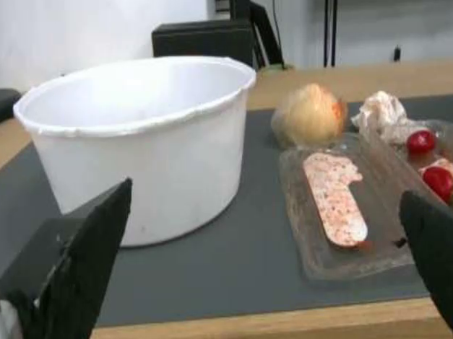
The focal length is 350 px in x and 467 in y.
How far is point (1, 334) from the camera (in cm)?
6.7
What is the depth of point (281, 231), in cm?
32.4
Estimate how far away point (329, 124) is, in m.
0.43
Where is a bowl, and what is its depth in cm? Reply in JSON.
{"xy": [144, 142], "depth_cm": 26.6}
